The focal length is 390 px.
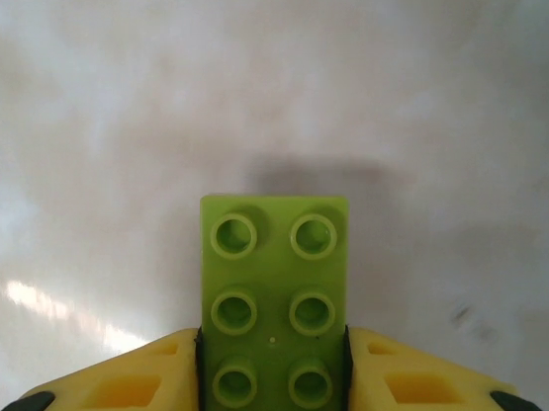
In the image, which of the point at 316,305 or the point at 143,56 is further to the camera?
the point at 143,56

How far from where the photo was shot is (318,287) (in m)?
0.082

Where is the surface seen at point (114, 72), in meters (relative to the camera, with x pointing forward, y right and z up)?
(0.109, -0.045, 0.038)

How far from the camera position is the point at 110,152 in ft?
0.358

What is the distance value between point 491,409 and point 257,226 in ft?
0.164

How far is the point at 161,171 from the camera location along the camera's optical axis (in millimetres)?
109

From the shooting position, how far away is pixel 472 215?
10.9 centimetres

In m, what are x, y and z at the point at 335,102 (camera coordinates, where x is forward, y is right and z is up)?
(0.109, 0.017, 0.029)

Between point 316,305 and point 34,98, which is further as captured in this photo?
point 34,98

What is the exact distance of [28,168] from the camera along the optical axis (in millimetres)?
109

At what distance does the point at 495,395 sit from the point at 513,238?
6.1cm

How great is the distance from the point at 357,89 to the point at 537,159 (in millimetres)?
54

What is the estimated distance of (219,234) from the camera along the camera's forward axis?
0.080 m

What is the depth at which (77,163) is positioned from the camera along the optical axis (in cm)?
10.9

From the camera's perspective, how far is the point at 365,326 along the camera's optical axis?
109 mm

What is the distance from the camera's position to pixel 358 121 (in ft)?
0.356

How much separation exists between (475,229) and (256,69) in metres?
0.076

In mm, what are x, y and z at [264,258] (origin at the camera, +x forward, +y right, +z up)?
(82, -2, -11)

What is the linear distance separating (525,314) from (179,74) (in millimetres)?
118
